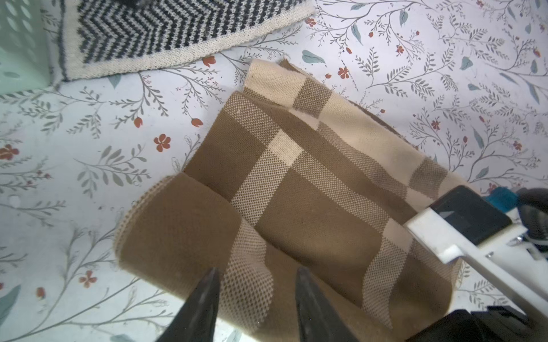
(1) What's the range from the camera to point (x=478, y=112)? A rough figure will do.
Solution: 265mm
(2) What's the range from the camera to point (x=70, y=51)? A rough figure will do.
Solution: 190mm
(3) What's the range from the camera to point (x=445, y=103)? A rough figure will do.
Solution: 259mm
